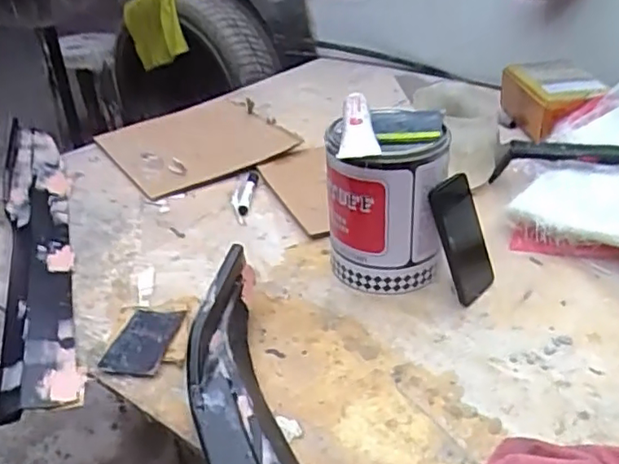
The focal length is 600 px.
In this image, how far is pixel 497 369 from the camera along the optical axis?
0.683 metres

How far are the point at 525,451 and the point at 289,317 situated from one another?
13.83 inches

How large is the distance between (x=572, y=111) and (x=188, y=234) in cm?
74.2

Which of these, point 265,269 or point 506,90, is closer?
point 265,269

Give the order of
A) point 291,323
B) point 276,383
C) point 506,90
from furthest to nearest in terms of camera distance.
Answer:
point 506,90 → point 291,323 → point 276,383

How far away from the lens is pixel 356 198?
29.93 inches

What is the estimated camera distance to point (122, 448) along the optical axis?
1.342m

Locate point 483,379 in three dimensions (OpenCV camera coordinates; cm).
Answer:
(19.9, 16.9, 66.9)

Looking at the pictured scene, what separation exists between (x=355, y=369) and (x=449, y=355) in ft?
0.380

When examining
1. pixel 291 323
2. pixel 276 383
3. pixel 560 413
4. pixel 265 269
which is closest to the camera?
pixel 560 413

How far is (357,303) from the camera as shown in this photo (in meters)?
0.802

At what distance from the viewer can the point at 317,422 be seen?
0.642 metres

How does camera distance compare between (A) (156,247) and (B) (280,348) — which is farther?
(A) (156,247)

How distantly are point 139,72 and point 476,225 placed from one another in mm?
1822

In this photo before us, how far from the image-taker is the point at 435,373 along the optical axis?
682mm

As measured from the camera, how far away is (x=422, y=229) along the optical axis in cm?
76.6

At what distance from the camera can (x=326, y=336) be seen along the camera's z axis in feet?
2.468

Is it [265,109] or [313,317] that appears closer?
[313,317]

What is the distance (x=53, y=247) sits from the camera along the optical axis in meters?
0.924

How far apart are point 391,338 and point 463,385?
110 mm

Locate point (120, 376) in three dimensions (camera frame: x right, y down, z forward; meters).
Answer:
(-0.220, 0.169, 0.711)

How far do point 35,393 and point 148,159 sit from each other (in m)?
0.590

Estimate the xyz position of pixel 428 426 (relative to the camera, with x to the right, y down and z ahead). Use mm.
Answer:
(126, 206, 622)
